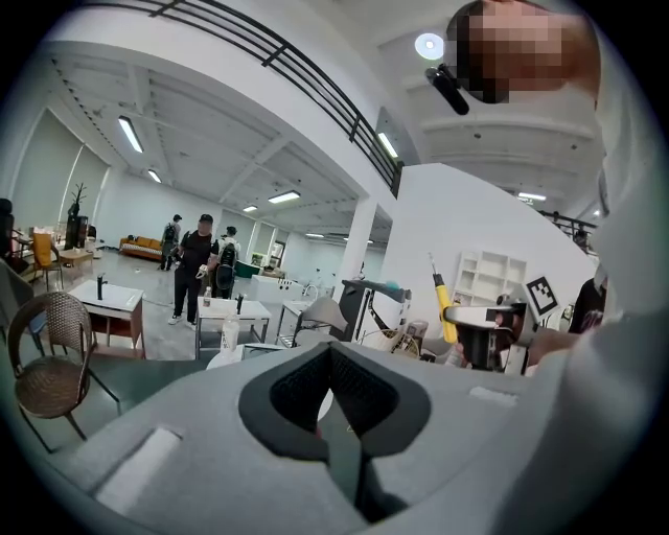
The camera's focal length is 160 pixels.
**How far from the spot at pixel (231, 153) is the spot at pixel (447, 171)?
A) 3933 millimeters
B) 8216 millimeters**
A

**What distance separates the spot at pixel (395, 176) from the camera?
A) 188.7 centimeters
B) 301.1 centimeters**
B

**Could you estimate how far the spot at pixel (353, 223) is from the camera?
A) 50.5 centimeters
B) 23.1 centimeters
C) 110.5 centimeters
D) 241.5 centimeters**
D

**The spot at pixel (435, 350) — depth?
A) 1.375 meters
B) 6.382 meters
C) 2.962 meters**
A

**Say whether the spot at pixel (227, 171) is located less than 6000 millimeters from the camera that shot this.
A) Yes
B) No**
A

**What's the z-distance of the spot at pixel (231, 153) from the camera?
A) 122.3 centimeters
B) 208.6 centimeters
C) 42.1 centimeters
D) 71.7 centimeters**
B

